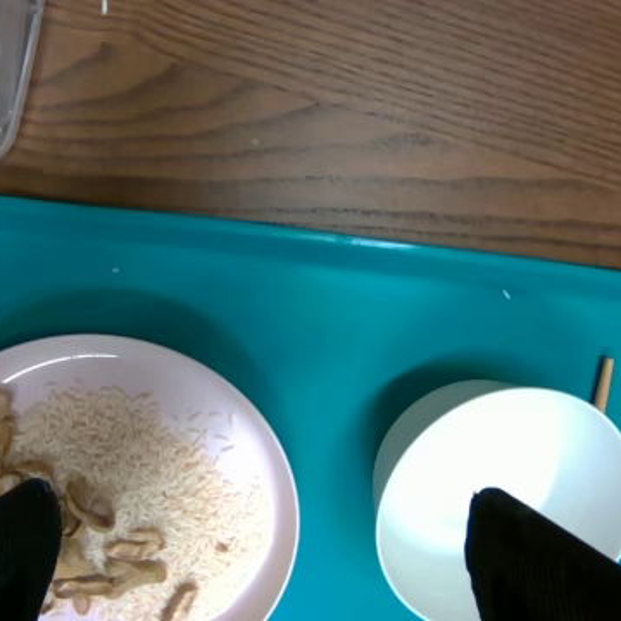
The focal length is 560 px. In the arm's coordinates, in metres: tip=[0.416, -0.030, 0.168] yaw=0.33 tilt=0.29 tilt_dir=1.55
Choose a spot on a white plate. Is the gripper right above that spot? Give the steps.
White plate: pixel (43, 364)
Spot straight below the gripper: (226, 318)
Offset right in the image ~ -0.083 m
Offset up in the image ~ -0.019 m
Image right, in the arm's axes = (cos(yaw), sin(yaw)) = (cos(0.33), sin(0.33)) = (0.946, 0.324)
Image up, in the arm's axes = (-sin(yaw), cos(yaw)) = (-0.324, 0.946)
Move = offset right * image right + offset up * image up = -0.083 * (0.946, 0.324) + (-0.019) * (-0.324, 0.946) = (-0.072, -0.045) m
New position = tip + move = (0.416, -0.030) + (-0.072, -0.045) = (0.344, -0.075) m
Distance to move = sqrt((-0.072)**2 + (-0.045)**2) = 0.085 m
Lined up (within 0.02 m)? 0.085 >= 0.02, so no
